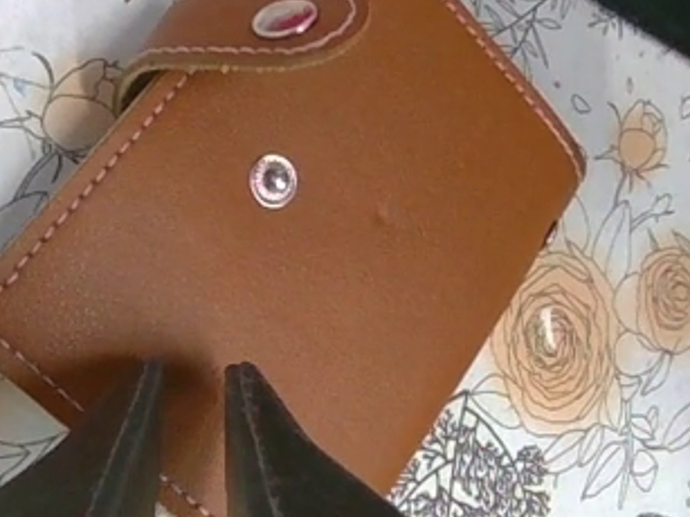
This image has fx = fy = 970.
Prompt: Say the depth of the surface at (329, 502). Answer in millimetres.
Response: Relative to the camera, the surface at (329, 502) sits at a depth of 92 millimetres.

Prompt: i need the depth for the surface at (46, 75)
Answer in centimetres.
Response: The surface at (46, 75) has a depth from the camera of 15.5 centimetres.

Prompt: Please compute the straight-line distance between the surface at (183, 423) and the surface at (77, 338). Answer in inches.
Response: The 3D distance between the surface at (183, 423) and the surface at (77, 338) comes to 0.9 inches.

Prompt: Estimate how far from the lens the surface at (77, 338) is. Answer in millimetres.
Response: From where the picture was taken, the surface at (77, 338) is about 141 millimetres away.

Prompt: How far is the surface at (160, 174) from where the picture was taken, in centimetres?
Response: The depth of the surface at (160, 174) is 14.8 centimetres.

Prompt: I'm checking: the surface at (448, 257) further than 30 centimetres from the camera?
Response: No

